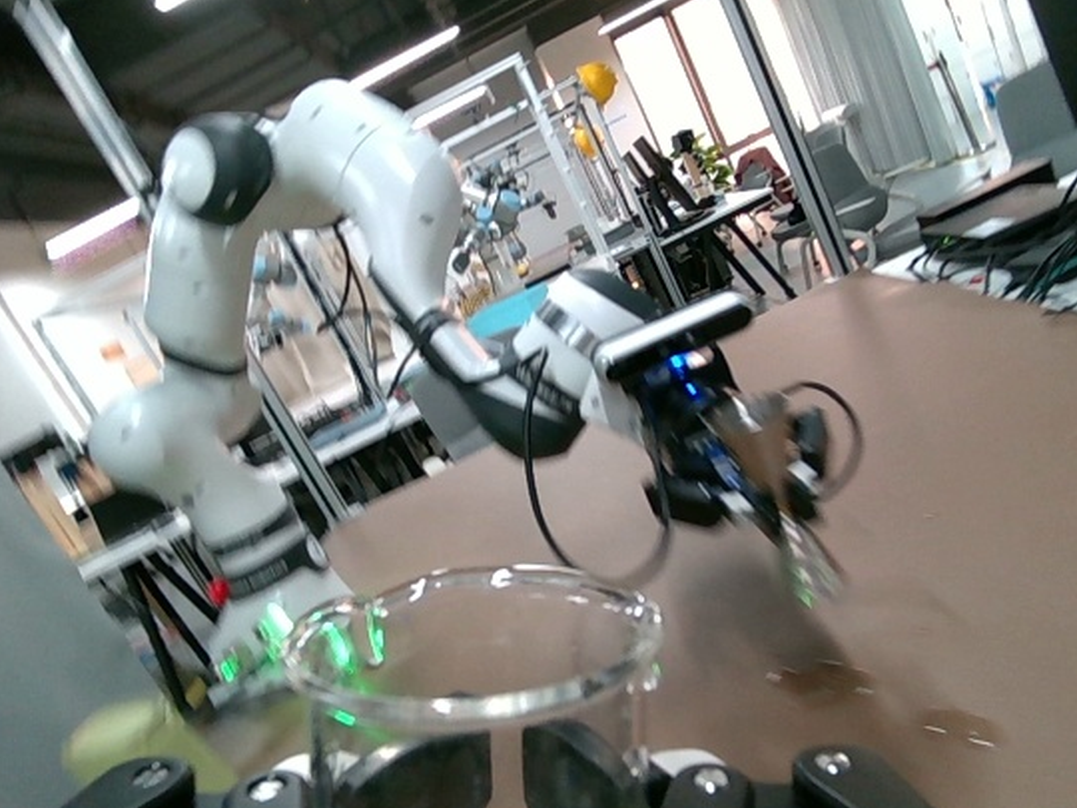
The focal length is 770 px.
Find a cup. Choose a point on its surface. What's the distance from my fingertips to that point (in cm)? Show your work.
Where the fingertips would meet: at (509, 707), depth ~ 16.4 cm
Cup: at (439, 807), depth ~ 9.7 cm
Ahead = object depth - fingertip depth = 9.7 - 16.4 = -6.7 cm
Right of the fingertips ~ -0.4 cm
Down from the fingertips ~ -1.2 cm
Distance = sqrt(ahead**2 + right**2 + down**2) = sqrt((-6.7)**2 + (-0.4)**2 + (-1.2)**2) = 6.8 cm
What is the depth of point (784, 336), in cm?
132.7
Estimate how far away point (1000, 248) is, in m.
1.134
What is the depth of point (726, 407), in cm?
50.7
